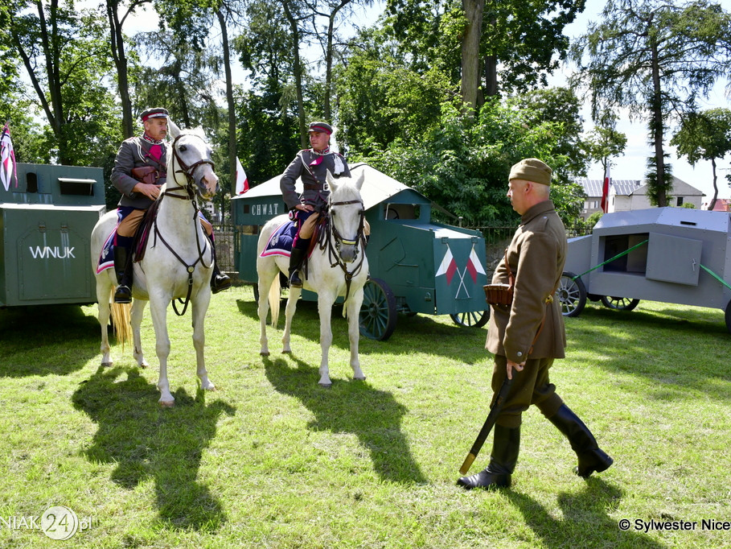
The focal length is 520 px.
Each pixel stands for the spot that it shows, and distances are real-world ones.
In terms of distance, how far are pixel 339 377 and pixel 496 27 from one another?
16.5 m

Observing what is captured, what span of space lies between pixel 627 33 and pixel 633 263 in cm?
1414

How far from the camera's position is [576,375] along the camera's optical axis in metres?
6.23

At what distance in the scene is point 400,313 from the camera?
30.4ft

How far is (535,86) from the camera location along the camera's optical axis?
2576cm

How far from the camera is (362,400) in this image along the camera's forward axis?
5254mm

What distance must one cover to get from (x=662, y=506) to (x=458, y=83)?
2278cm

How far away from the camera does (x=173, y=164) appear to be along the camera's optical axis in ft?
15.7

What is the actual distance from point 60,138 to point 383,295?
18947mm

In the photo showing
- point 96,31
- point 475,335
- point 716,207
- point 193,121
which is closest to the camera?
point 475,335

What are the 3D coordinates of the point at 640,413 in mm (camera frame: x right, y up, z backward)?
(2623, -1323, -4990)

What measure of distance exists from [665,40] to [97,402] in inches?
890

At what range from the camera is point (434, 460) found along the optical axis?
155 inches

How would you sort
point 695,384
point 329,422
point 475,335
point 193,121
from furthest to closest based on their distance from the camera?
1. point 193,121
2. point 475,335
3. point 695,384
4. point 329,422

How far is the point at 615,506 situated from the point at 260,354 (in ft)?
15.6

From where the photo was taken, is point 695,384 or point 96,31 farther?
point 96,31

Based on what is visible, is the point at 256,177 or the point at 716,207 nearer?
the point at 256,177

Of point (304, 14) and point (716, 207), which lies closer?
point (304, 14)

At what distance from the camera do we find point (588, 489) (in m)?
3.51

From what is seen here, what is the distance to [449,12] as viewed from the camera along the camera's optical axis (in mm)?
16041

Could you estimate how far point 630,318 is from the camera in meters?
10.4

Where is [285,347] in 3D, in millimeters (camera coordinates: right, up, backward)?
(-1091, -998, -7182)

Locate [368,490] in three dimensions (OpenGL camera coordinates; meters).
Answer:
(0.02, -1.44, -3.48)
